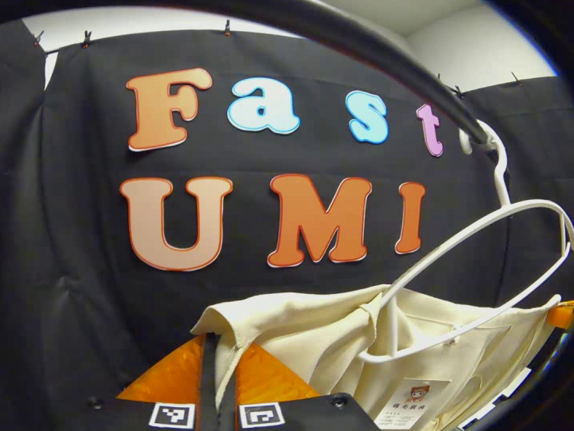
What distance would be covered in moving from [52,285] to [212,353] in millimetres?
811

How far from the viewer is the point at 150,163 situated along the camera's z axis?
0.704 meters

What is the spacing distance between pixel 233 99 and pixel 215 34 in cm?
40.9

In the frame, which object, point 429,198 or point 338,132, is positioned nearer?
point 338,132

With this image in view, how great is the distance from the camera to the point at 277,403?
0.068m

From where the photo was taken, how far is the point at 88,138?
2.099 ft

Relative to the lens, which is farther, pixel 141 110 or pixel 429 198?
pixel 429 198

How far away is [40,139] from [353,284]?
1.307 meters

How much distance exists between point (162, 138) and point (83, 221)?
424 mm

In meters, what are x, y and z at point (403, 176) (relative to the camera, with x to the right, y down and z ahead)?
(0.518, -0.186, 1.021)

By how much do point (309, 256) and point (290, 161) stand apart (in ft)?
1.236

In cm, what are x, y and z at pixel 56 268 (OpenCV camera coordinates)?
(-72.0, 20.2, 55.0)

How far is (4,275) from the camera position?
0.313m

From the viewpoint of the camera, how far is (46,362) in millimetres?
365

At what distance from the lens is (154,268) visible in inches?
29.09

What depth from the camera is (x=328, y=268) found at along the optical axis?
91.4cm

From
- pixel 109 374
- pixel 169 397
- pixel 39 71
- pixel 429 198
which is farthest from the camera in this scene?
pixel 429 198

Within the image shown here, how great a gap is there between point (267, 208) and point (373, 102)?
72.2cm

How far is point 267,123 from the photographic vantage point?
0.828 metres

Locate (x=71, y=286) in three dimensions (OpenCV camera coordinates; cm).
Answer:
(-69.7, 27.9, 58.9)

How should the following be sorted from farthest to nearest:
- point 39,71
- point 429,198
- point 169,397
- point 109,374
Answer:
point 429,198 > point 109,374 > point 39,71 > point 169,397

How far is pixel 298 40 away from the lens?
905 millimetres

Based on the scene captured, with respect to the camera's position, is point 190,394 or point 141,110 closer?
point 190,394
